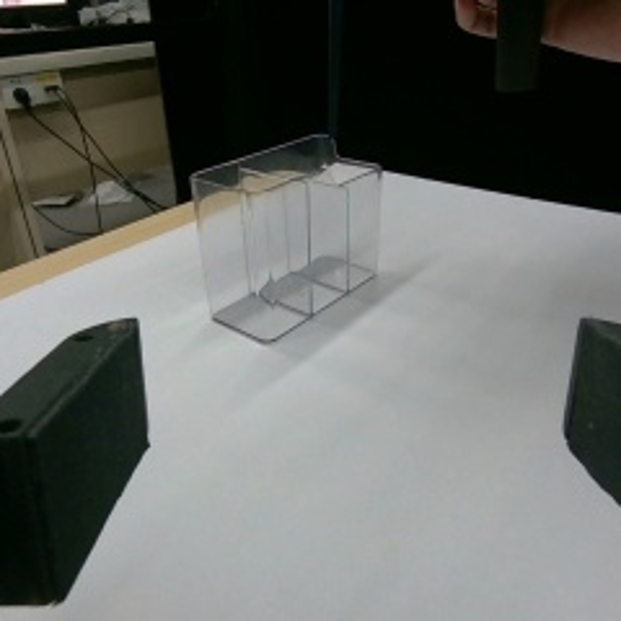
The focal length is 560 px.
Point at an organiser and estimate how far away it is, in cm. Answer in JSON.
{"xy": [288, 234], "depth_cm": 34.3}
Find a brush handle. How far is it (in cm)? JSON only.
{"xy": [521, 45], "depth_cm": 30.9}
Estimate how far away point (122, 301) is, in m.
0.421
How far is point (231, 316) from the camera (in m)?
0.379
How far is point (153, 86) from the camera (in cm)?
177.5
